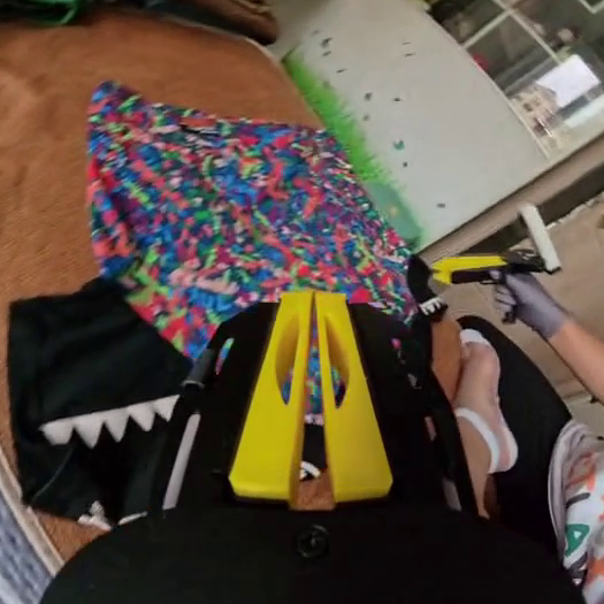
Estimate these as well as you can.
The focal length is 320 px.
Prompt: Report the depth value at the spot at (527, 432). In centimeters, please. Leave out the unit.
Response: 66.1

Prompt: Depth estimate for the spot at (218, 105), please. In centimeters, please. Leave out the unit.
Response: 72.6

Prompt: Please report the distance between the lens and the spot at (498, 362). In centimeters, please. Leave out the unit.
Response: 79.3

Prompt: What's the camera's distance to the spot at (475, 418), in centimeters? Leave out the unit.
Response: 68.7

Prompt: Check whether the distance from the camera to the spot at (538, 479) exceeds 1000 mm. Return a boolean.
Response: False

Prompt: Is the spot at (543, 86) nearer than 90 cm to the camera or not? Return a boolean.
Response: False

